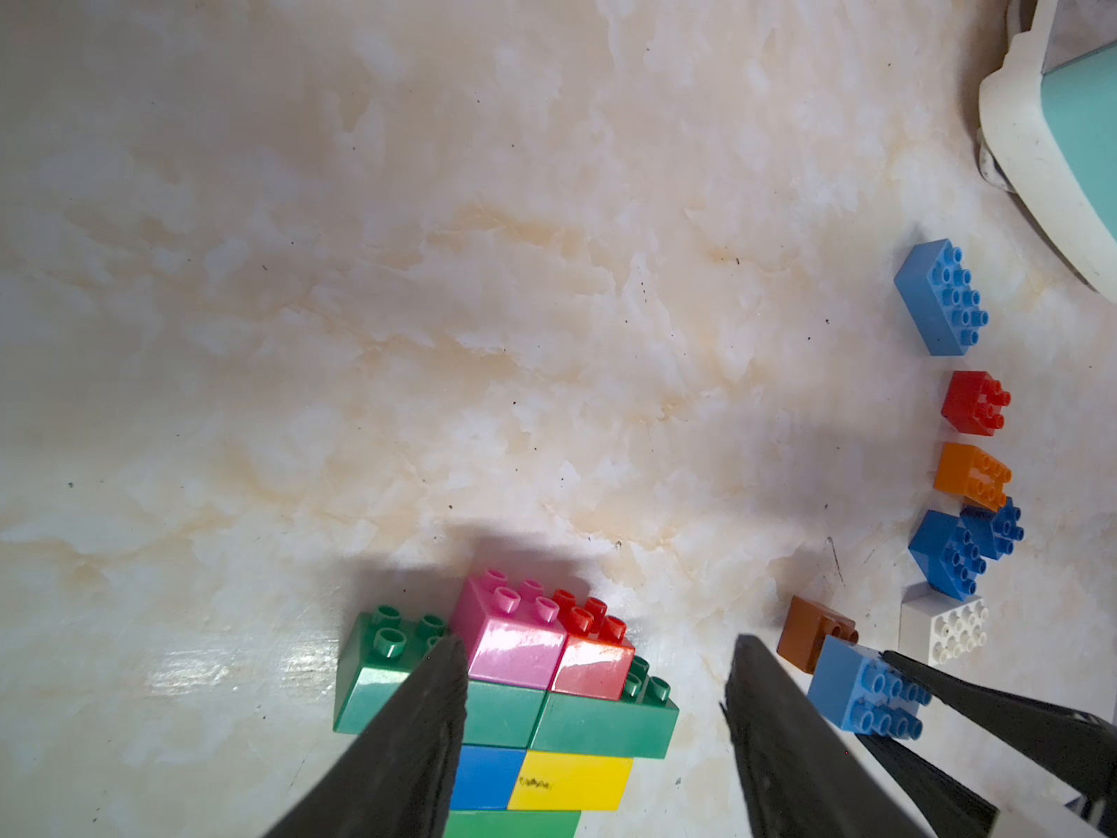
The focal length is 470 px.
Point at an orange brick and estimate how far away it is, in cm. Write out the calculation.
Pixel: (971, 474)
Edges: (939, 461), (1004, 486)
Size in the image = sqrt((1004 - 939)^2 + (486 - 461)^2) = 70 px
Real size ≈ 4.6 cm
Distance from the camera = focal length * real size / size in the image = 470 * 4.6 / 70 = 30.9 cm
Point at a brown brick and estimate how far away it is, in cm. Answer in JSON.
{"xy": [813, 632], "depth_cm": 25.0}
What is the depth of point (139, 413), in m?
0.132
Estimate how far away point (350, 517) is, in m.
0.159
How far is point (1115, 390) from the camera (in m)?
0.463
